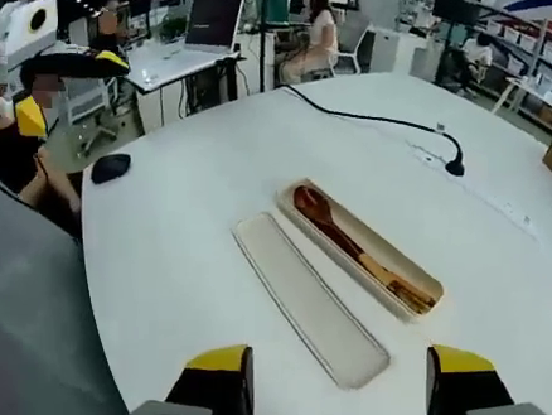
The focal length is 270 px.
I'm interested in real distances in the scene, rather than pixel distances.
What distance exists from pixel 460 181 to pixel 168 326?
1.617ft

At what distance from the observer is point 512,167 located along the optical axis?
0.431m

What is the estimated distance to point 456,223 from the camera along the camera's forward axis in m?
0.316

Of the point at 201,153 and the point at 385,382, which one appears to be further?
the point at 201,153

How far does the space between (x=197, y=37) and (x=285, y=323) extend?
86.2cm

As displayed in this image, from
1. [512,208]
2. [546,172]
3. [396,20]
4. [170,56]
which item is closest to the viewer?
[512,208]

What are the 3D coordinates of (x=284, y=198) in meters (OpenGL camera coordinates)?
(0.010, 0.011, -0.345)

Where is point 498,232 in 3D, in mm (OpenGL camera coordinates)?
(328, -32, -296)

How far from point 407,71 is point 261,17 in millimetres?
2767

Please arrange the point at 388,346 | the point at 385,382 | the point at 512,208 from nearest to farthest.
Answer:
the point at 385,382 < the point at 388,346 < the point at 512,208

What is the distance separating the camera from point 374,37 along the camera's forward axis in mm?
3022

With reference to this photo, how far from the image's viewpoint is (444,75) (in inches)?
130.63

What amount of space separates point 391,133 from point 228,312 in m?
0.471

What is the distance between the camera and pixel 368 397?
17.7cm

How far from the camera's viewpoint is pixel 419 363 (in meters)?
0.191

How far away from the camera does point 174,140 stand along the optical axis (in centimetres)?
53.8

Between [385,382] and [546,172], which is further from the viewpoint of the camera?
[546,172]

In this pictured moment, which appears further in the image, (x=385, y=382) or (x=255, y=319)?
(x=255, y=319)

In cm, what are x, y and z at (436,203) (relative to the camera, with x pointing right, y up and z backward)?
(23.8, 0.9, -34.8)

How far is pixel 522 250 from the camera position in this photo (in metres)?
0.266

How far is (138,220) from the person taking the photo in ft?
1.201

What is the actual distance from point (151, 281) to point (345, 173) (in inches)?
12.61

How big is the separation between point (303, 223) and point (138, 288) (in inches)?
8.61
